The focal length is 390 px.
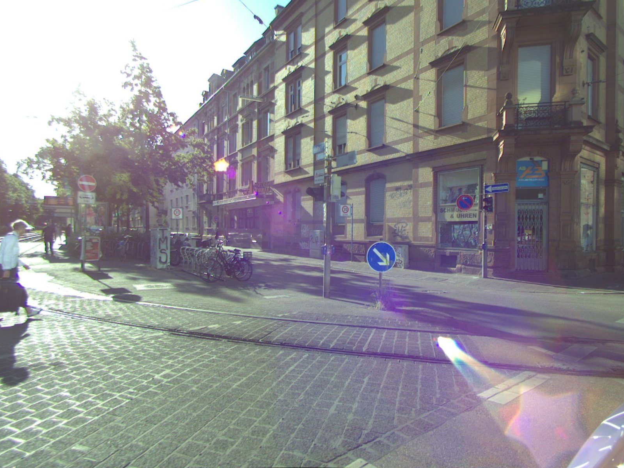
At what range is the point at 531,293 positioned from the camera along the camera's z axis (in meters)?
10.8

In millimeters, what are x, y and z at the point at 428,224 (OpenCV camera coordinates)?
(4942, -373, 16567)

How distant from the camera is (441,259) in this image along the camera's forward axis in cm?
1604

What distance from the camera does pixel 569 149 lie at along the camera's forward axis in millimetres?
12924

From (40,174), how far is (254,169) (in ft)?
66.2

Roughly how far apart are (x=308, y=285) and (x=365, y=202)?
883cm

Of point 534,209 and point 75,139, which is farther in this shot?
point 75,139

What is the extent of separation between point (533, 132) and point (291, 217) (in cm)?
1683

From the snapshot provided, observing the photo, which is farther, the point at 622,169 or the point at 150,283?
the point at 622,169

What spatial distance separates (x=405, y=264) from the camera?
56.7 feet

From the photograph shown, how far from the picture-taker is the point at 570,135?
12841mm

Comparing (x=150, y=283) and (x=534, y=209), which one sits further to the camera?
(x=534, y=209)

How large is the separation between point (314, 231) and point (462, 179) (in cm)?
1003

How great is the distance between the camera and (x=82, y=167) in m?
32.3

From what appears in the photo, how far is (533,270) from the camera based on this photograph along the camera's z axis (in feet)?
45.5

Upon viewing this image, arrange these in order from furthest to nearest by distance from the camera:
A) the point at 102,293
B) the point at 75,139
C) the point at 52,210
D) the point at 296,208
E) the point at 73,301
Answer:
the point at 75,139 > the point at 52,210 > the point at 296,208 > the point at 102,293 > the point at 73,301

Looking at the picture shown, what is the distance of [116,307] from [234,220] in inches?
1252

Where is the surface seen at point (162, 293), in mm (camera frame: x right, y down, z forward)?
(-3894, 1500, 10036)

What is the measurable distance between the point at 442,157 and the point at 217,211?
29.4 m

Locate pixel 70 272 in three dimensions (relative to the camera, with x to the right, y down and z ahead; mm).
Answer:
(-9236, 1421, 14582)

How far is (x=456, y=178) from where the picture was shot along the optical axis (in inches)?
635

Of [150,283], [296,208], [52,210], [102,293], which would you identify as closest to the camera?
[102,293]

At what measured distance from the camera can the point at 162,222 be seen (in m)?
65.8
